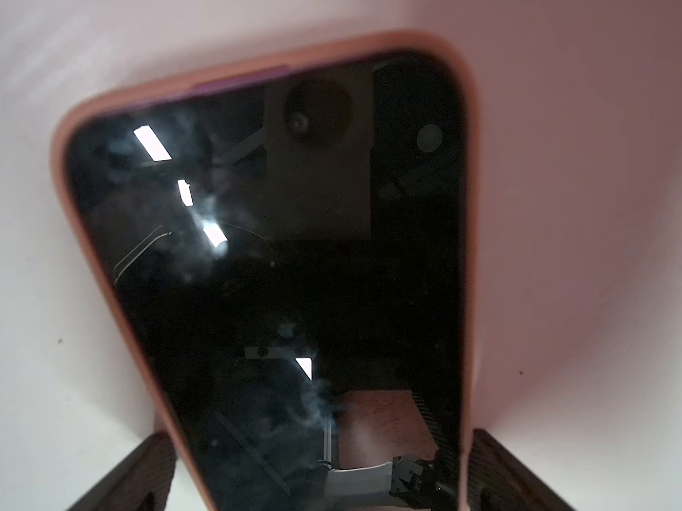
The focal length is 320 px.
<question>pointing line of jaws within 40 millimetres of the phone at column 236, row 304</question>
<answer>No</answer>
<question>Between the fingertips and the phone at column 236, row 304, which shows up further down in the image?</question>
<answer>The fingertips</answer>
